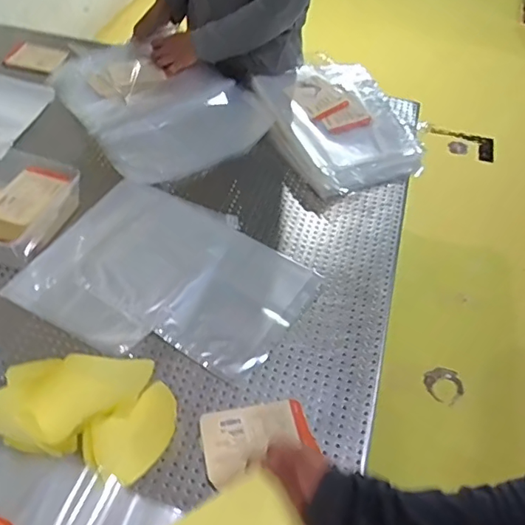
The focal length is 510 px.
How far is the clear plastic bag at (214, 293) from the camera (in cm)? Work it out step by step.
Opposite edges: (88, 213), (283, 335)
True size ≈ 35.6 cm
Size in pixels = √((283 - 88)² + (335 - 213)²) = 230 px
Distance = focal length × true size / size in pixels = 510 × 35.6 / 230 = 78.9 cm
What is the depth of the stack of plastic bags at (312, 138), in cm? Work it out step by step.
Opposite edges: (308, 63), (357, 192)
True size ≈ 27.8 cm
Size in pixels = √((357 - 308)² + (192 - 63)²) = 138 px
Distance = focal length × true size / size in pixels = 510 × 27.8 / 138 = 102.7 cm
